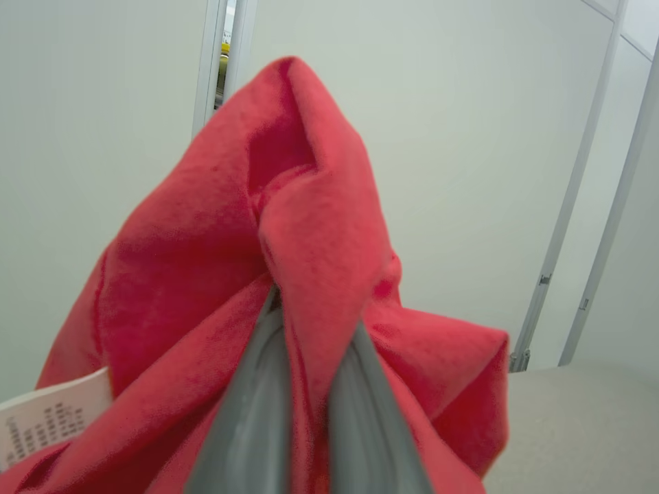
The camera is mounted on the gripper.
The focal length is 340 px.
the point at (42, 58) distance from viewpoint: 43.6 cm.
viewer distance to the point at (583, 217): 104.2 cm.
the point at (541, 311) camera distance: 115.1 cm.
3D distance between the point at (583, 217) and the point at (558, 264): 16.5 cm.
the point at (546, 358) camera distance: 113.2 cm.
